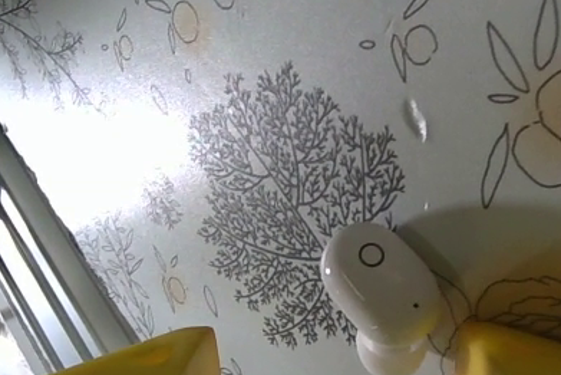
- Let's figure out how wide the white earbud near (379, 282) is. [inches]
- 0.6 inches
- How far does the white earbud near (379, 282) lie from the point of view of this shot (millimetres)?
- 91 millimetres
